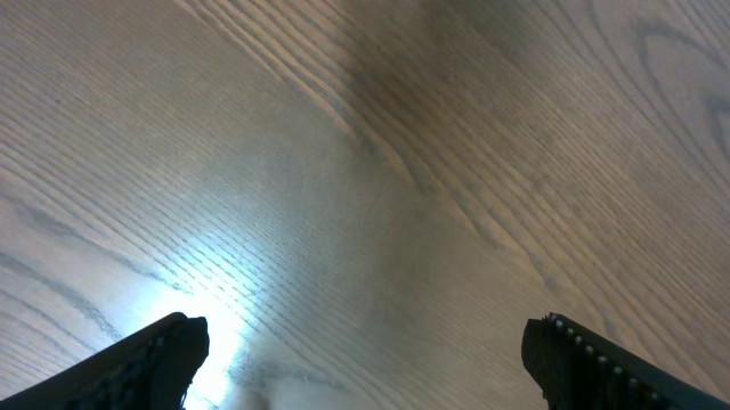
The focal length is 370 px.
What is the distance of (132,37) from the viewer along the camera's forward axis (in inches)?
11.08

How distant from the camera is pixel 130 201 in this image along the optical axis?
11.41 inches

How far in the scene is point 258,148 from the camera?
0.303 metres

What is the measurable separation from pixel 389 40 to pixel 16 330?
0.376 metres

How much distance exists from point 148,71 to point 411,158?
22.1 cm

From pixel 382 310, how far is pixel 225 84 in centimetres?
23.1

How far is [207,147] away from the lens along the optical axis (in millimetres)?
296

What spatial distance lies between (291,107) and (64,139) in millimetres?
173

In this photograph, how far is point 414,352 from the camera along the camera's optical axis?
338 mm

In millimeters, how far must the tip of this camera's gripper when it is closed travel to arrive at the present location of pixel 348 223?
225

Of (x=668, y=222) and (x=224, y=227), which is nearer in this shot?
(x=224, y=227)

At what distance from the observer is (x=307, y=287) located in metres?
0.317

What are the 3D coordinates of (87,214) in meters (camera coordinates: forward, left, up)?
(0.285, 0.219, -0.007)

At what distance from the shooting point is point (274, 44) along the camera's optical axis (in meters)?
0.298

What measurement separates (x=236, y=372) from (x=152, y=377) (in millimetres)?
262

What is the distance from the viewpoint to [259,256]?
309mm

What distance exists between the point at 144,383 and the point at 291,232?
0.767 ft

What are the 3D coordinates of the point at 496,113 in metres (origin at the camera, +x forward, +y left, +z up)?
(0.334, -0.116, 0.084)

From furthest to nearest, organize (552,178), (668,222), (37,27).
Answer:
(668,222) → (552,178) → (37,27)

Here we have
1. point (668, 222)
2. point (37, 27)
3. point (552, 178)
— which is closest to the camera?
point (37, 27)

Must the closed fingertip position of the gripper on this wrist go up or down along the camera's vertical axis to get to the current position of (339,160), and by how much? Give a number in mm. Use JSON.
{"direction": "up", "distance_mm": 72}

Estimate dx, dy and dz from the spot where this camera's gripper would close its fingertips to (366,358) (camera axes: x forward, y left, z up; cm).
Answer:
(23.6, 0.0, -10.3)

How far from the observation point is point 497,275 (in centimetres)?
34.6

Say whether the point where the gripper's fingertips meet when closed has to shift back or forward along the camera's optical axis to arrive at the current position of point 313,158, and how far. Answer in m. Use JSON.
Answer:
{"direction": "forward", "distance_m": 0.215}

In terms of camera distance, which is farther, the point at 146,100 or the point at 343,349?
the point at 343,349

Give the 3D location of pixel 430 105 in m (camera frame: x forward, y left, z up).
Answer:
(0.323, -0.055, 0.088)

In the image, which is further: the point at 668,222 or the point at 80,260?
the point at 668,222
